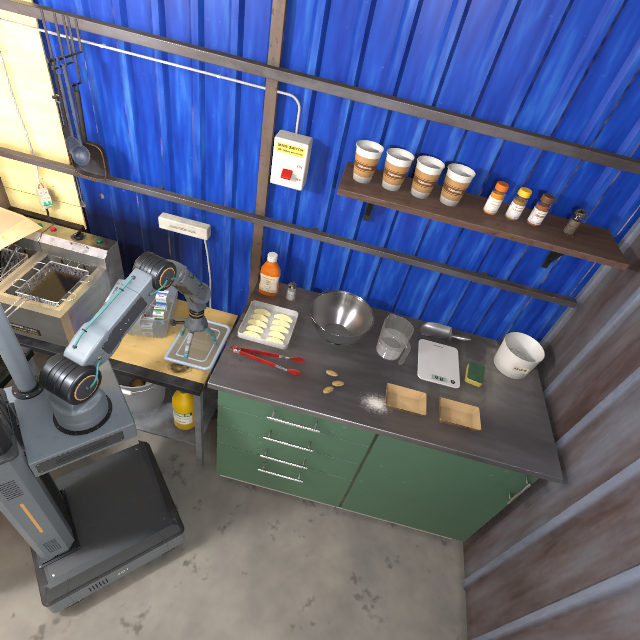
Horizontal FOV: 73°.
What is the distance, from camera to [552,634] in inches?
53.60

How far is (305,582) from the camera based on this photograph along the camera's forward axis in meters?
1.909

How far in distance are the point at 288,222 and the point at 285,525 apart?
142.3 centimetres

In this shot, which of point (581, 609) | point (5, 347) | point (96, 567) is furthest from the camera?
point (96, 567)

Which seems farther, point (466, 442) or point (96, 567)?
point (96, 567)

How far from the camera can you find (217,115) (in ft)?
5.001

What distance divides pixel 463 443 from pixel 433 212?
79.7 centimetres

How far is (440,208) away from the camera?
139.4 centimetres

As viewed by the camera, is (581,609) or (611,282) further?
(611,282)

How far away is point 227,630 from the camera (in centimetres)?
173.9

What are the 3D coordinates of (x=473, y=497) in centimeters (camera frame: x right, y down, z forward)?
(61.7, 71.4, 172.5)

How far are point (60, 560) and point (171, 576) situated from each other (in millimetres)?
457

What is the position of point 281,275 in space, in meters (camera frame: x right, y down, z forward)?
(-0.174, -0.201, 1.935)

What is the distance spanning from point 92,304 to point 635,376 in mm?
1967

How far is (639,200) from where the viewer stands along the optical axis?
4.683 ft

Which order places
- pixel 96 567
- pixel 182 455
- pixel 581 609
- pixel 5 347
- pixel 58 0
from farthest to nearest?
pixel 182 455 > pixel 96 567 > pixel 58 0 > pixel 581 609 > pixel 5 347

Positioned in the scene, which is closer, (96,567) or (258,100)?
(258,100)

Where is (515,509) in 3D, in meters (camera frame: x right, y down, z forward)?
(0.804, 0.779, 1.764)

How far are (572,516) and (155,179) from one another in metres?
1.956

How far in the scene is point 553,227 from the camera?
4.730 feet

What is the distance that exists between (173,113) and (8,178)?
88.4 centimetres

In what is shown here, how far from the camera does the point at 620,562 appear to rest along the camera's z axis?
1.176 m

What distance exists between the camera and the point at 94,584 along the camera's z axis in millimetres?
1655
